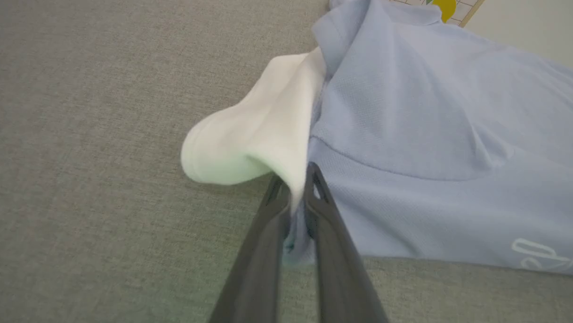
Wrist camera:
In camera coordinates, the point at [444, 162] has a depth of 14.1 centimetres.
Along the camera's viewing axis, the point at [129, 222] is 12.2 centimetres out.
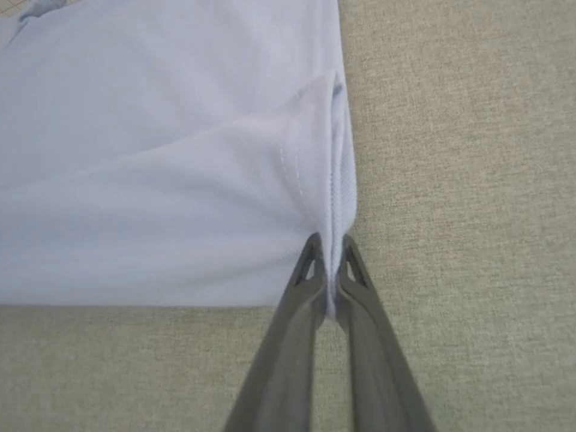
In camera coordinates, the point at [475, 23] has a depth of 15.1 centimetres.
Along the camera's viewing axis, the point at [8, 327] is 20.1 centimetres out.
